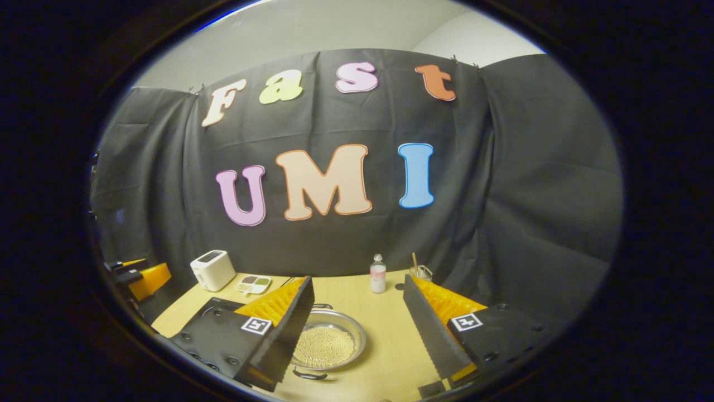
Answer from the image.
**i need the depth for pixel (244,153)**
65.6 cm

**Say the depth of the pale wooden bench at (390,319).**
47.5 cm

**Depth estimate for pixel (386,303), please.**
56.4 cm

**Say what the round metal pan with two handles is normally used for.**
It is normally used for cooking food.

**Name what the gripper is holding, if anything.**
Nothing

**Tell me the distance between the camera and the spot at (414,260).**
66.6 cm

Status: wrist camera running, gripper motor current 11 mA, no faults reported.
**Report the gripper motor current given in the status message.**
11 mA

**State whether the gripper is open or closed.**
The gripper is open.

